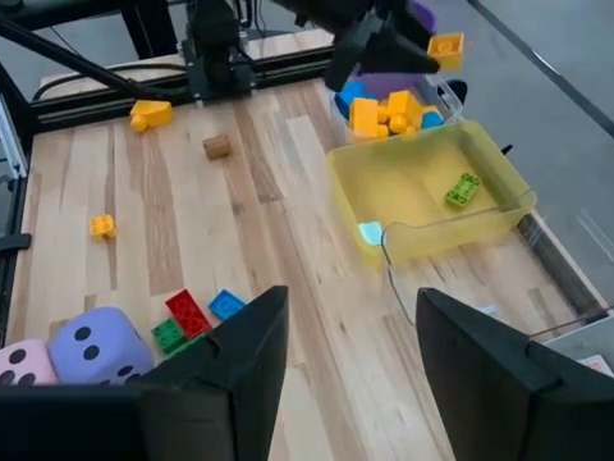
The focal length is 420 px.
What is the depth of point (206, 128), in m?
0.77
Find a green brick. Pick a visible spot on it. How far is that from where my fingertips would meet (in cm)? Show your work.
Where the fingertips would meet: at (355, 302), depth ≈ 10.9 cm
Green brick: at (461, 192), depth ≈ 63.5 cm
Forward = object depth − fingertip depth = 63.5 − 10.9 = 52.6 cm
Right of the fingertips ≈ 21.3 cm
Down from the fingertips ≈ -7.8 cm
Total distance = √(forward² + right² + down²) = √(52.6² + 21.3² + (-7.8)²) = 57.3 cm
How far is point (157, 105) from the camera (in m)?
0.77
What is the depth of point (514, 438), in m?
0.06
